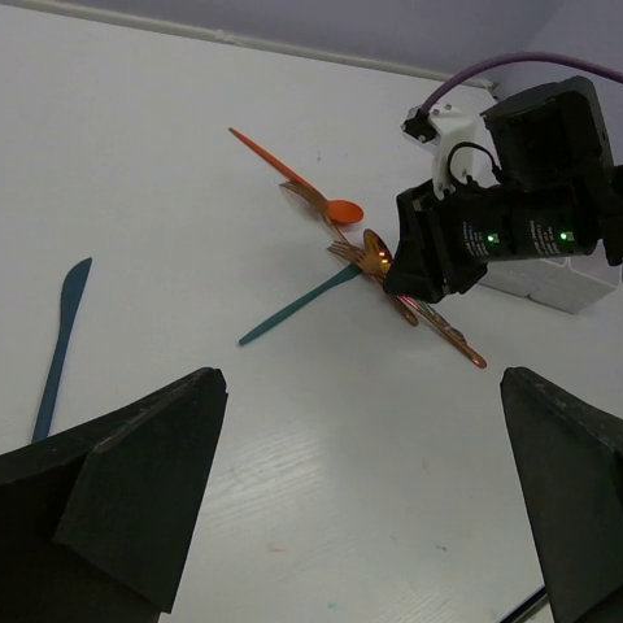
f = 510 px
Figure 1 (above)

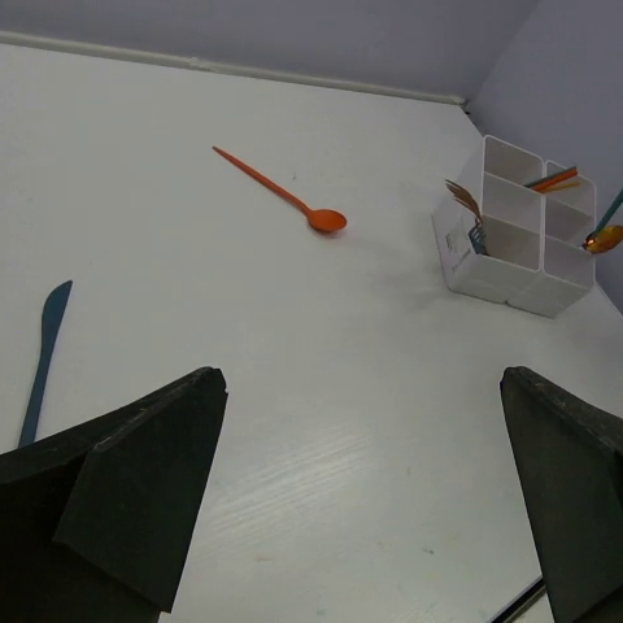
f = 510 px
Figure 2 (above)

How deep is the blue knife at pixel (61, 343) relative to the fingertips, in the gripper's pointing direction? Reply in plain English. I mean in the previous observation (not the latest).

Along where the gripper points, the separation between its tips and the blue knife at pixel (61, 343) is 13.3 cm.

